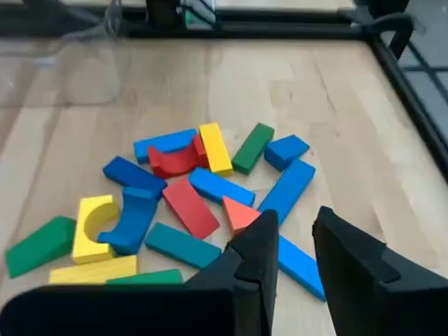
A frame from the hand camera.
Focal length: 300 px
Question: Would the gripper be moving toward the yellow block at (x=220, y=163) if it shifted to the right?
A: Yes
B: No
Answer: B

Question: To the gripper's fingertips, which is closer: the blue block at (x=284, y=194) or the green block at (x=46, y=245)?
A: the green block
B: the blue block
Answer: B

Question: Which vertical direction in the frame gets the yellow block at (x=220, y=163) over to the green block at (x=46, y=245)?
A: down
B: up
Answer: A

